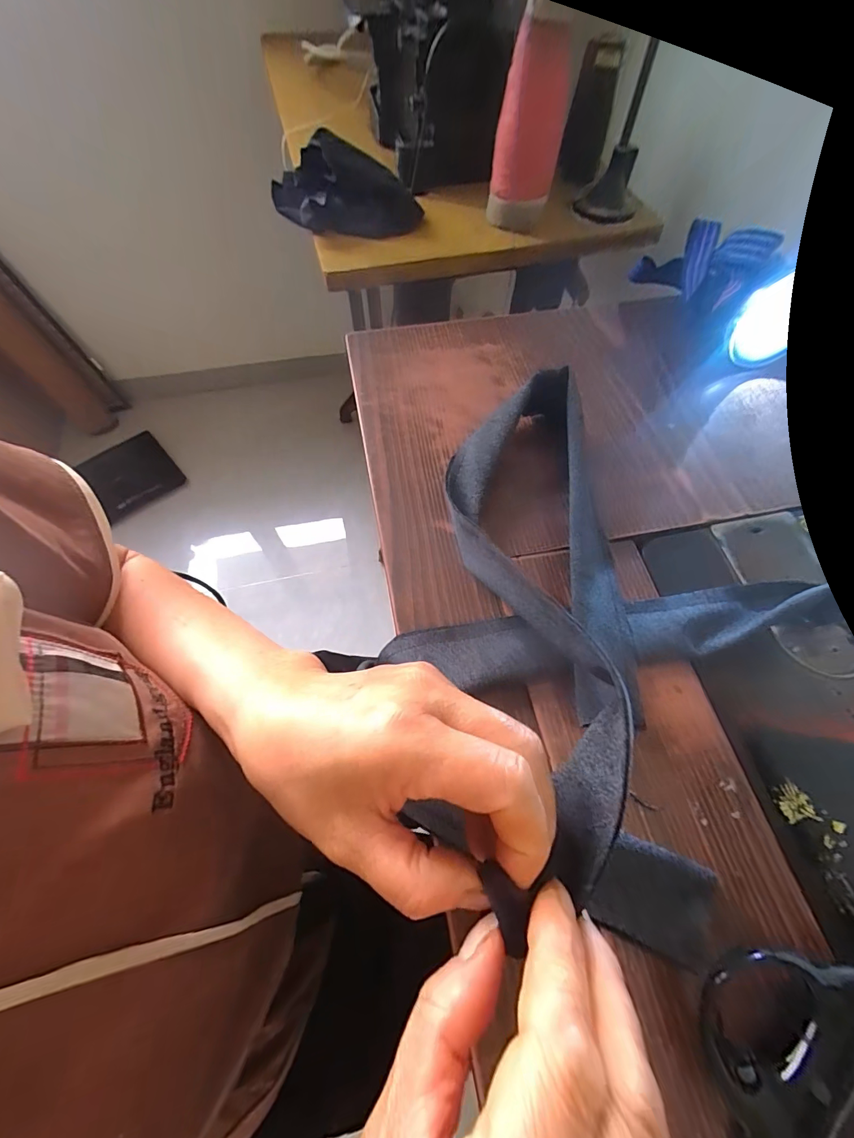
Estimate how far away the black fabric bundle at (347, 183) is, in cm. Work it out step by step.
Opposite edges: (300, 151), (419, 226)
True size ≈ 15.6 cm
Size in pixels = sqrt((419 - 300)^2 + (226 - 151)^2) = 141 px
Focal length ≈ 410 px
Distance from the camera = focal length * true size / size in pixels = 410 * 15.6 / 141 = 45.4 cm
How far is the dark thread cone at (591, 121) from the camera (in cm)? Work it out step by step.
Opposite edges: (607, 38), (574, 185)
True size ≈ 17.2 cm
Size in pixels = sqrt((607 - 574)^2 + (185 - 38)^2) = 151 px
Distance from the camera = focal length * true size / size in pixels = 410 * 17.2 / 151 = 46.7 cm
